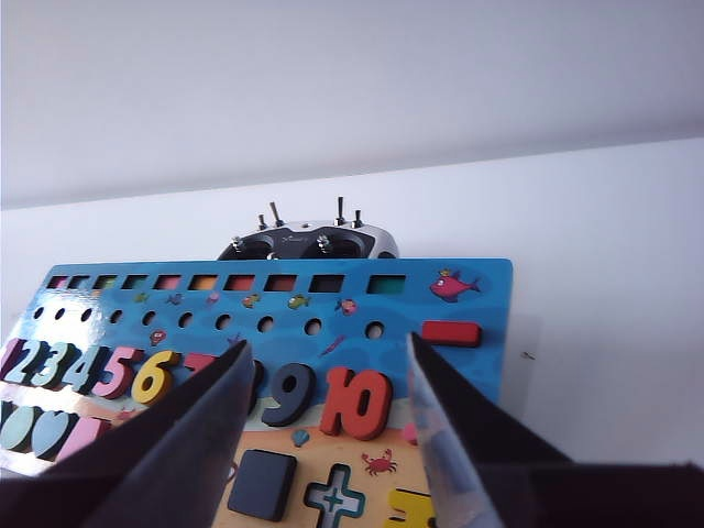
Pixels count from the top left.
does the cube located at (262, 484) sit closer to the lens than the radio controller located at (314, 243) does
Yep.

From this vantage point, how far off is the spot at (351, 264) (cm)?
34.9 cm, roughly.

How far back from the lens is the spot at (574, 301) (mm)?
Depth: 362 mm.

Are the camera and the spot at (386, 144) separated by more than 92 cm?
Nope.

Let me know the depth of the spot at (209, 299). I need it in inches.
Close to 15.2 in.

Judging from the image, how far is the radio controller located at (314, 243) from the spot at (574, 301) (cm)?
Looks like 20.2 cm.

